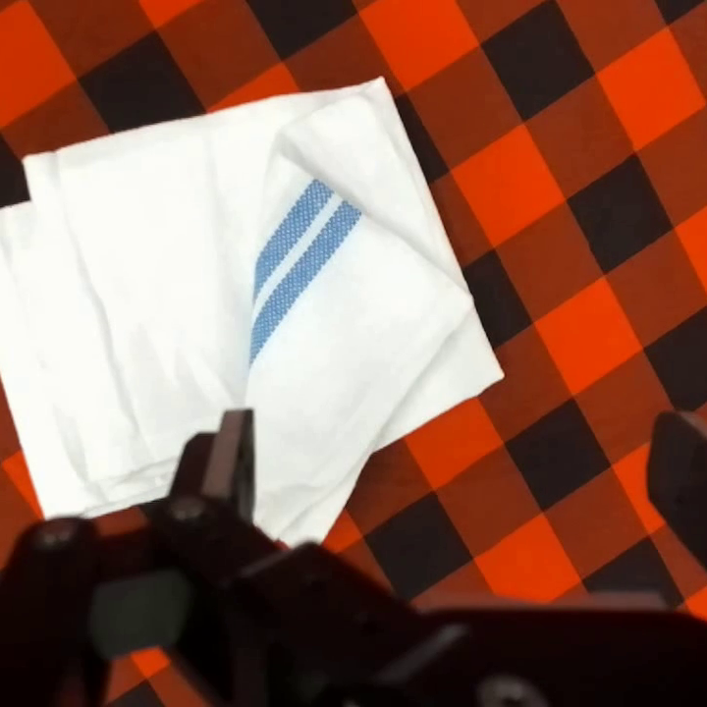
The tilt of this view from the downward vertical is 11 degrees.
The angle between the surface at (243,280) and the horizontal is 6 degrees.
